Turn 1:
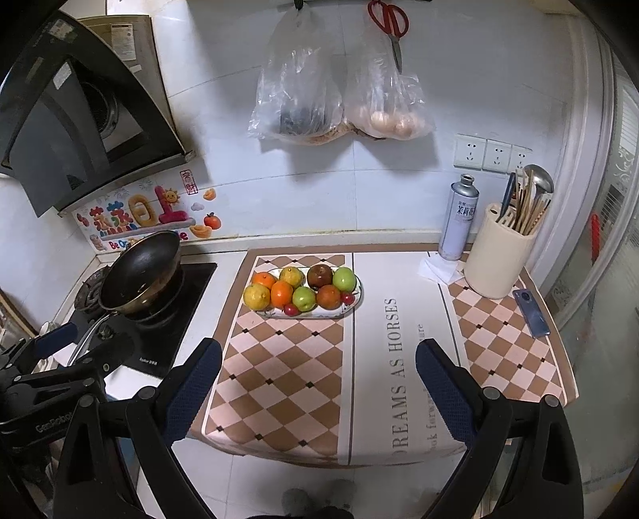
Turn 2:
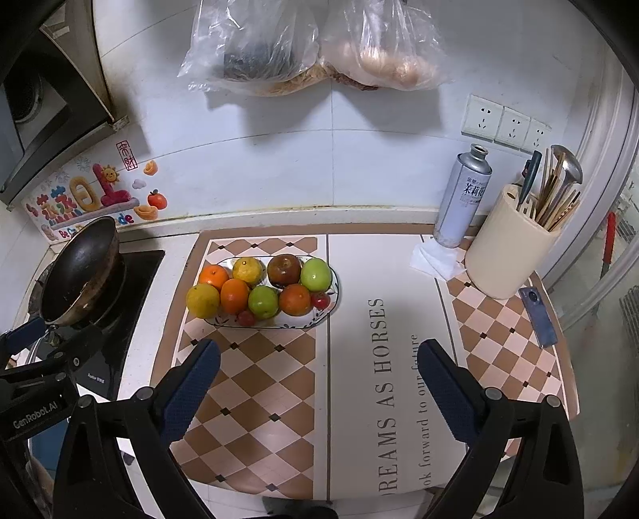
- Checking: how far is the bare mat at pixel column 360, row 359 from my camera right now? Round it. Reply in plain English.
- Around 15 inches.
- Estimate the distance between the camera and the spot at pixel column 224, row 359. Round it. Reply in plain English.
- Around 15 inches.
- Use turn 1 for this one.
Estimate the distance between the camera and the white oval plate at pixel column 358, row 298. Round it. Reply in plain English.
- It's about 22 inches away.
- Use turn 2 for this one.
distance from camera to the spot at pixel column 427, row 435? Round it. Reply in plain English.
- 12 inches.
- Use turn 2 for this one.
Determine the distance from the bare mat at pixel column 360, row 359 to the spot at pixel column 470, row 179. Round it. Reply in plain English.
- 15 inches
